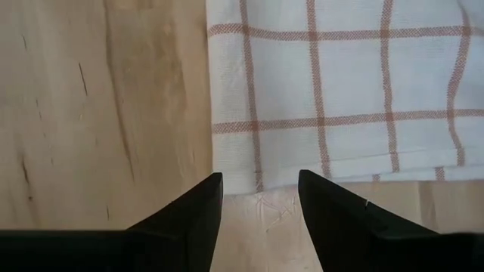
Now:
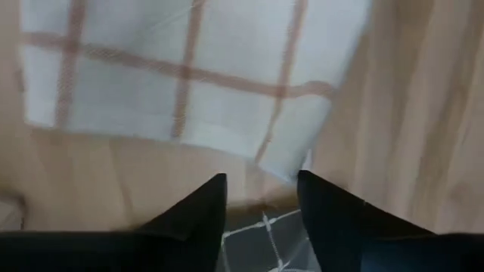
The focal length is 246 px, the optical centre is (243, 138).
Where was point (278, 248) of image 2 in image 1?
out of view
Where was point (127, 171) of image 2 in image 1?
hidden
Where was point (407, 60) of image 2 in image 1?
out of view
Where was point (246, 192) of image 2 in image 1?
hidden
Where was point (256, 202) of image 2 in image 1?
hidden
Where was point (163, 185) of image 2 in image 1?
hidden
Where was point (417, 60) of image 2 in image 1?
out of view
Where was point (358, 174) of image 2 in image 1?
out of view
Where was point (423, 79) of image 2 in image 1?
out of view
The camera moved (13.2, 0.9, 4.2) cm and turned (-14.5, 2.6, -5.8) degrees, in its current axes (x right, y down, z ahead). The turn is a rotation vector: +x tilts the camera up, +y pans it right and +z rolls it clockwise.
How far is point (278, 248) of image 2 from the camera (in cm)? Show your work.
Match in image 1: out of view, so can't triangulate
Estimated depth ~ 17.6 cm
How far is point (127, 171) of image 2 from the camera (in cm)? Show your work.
Match in image 1: hidden, so can't triangulate
Estimated depth ~ 16.5 cm
